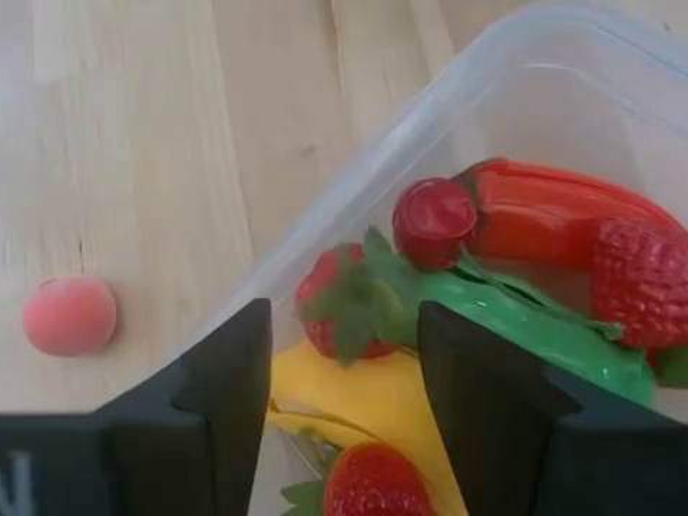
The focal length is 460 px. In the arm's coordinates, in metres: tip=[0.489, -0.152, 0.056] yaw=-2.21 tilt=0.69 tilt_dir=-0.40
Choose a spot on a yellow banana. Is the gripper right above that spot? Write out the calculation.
Yellow banana: pixel (364, 402)
Where the gripper would land: (347, 343)
Error right in the image ≈ 0.004 m
Error up in the image ≈ -0.015 m
Image right, in the arm's axes = (cos(yaw), sin(yaw)) = (cos(-2.21), sin(-2.21)) = (-0.597, -0.803)
Image up, in the arm's axes = (-sin(yaw), cos(yaw)) = (0.803, -0.597)
Move = error right * image right + error up * image up = 0.004 * (-0.597, -0.803) + (-0.015) * (0.803, -0.597) = (-0.014, 0.006) m
Target = tip + move = (0.489, -0.152) + (-0.014, 0.006) = (0.475, -0.146) m
Distance to move = sqrt((-0.014)^2 + 0.006^2) = 0.015 m
Lined up (within 0.02 m)? 0.015 < 0.02, so yes
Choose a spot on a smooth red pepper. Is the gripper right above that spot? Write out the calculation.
Smooth red pepper: pixel (558, 208)
Where the gripper would land: (347, 343)
Error right in the image ≈ 0.061 m
Error up in the image ≈ 0.038 m
Image right, in the arm's axes = (cos(yaw), sin(yaw)) = (cos(-2.21), sin(-2.21)) = (-0.597, -0.803)
Image up, in the arm's axes = (-sin(yaw), cos(yaw)) = (0.803, -0.597)
Move = error right * image right + error up * image up = 0.061 * (-0.597, -0.803) + 0.038 * (0.803, -0.597) = (-0.006, -0.072) m
Target = tip + move = (0.489, -0.152) + (-0.006, -0.072) = (0.483, -0.224) m
Distance to move = sqrt((-0.006)^2 + (-0.072)^2) = 0.072 m
Lined up (within 0.02 m)? 0.072 >= 0.02, so no
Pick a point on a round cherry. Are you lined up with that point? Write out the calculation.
Round cherry: pixel (435, 222)
Where the gripper would land: (347, 343)
Error right in the image ≈ 0.026 m
Error up in the image ≈ 0.033 m
Image right, in the arm's axes = (cos(yaw), sin(yaw)) = (cos(-2.21), sin(-2.21)) = (-0.597, -0.803)
Image up, in the arm's axes = (-sin(yaw), cos(yaw)) = (0.803, -0.597)
Move = error right * image right + error up * image up = 0.026 * (-0.597, -0.803) + 0.033 * (0.803, -0.597) = (0.011, -0.041) m
Target = tip + move = (0.489, -0.152) + (0.011, -0.041) = (0.500, -0.193) m
Distance to move = sqrt(0.011^2 + (-0.041)^2) = 0.042 m
Lined up (within 0.02 m)? 0.042 >= 0.02, so no
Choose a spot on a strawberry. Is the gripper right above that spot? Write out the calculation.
Strawberry: pixel (662, 280)
Where the gripper would land: (347, 343)
Error right in the image ≈ 0.077 m
Error up in the image ≈ 0.012 m
Image right, in the arm's axes = (cos(yaw), sin(yaw)) = (cos(-2.21), sin(-2.21)) = (-0.597, -0.803)
Image up, in the arm's axes = (-sin(yaw), cos(yaw)) = (0.803, -0.597)
Move = error right * image right + error up * image up = 0.077 * (-0.597, -0.803) + 0.012 * (0.803, -0.597) = (-0.036, -0.069) m
Target = tip + move = (0.489, -0.152) + (-0.036, -0.069) = (0.453, -0.221) m
Distance to move = sqrt((-0.036)^2 + (-0.069)^2) = 0.078 m
Lined up (within 0.02 m)? 0.078 >= 0.02, so no
